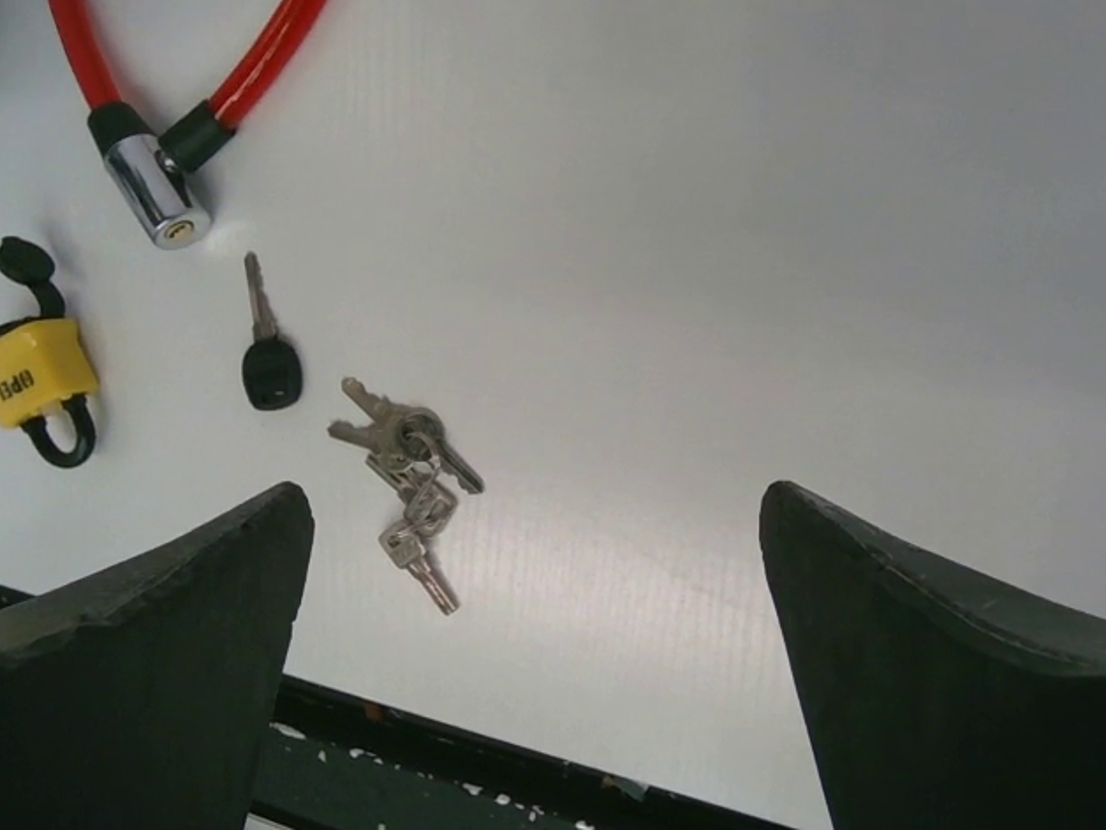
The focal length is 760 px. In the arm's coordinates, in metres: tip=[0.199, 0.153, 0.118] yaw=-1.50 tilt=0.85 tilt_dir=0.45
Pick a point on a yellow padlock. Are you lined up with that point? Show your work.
Yellow padlock: pixel (29, 367)
Spot straight below the gripper: (667, 426)
Error right in the picture ≈ -0.268 m
Error up in the picture ≈ 0.017 m
Picture right, in the arm's axes = (cos(yaw), sin(yaw)) = (cos(-1.50), sin(-1.50)) = (0.071, -0.997)
Picture up, in the arm's axes = (-sin(yaw), cos(yaw)) = (0.997, 0.071)
Move = error right × picture right + error up × picture up = -0.268 × (0.071, -0.997) + 0.017 × (0.997, 0.071) = (-0.002, 0.268) m
Goal = tip + move = (0.199, 0.153) + (-0.002, 0.268) = (0.197, 0.421) m
Distance to move = √((-0.002)² + 0.268²) = 0.268 m
Lined up (within 0.02 m)? 0.268 ≥ 0.02, so no
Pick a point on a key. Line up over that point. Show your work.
Key: pixel (402, 543)
Spot straight below the gripper: (667, 426)
Error right in the picture ≈ -0.101 m
Error up in the picture ≈ -0.049 m
Picture right, in the arm's axes = (cos(yaw), sin(yaw)) = (cos(-1.50), sin(-1.50)) = (0.071, -0.997)
Picture up, in the arm's axes = (-sin(yaw), cos(yaw)) = (0.997, 0.071)
Move = error right × picture right + error up × picture up = -0.101 × (0.071, -0.997) + (-0.049) × (0.997, 0.071) = (-0.056, 0.097) m
Goal = tip + move = (0.199, 0.153) + (-0.056, 0.097) = (0.143, 0.250) m
Distance to move = √((-0.056)² + 0.097²) = 0.112 m
Lined up already (within 0.02 m)? 0.112 ≥ 0.02, so no
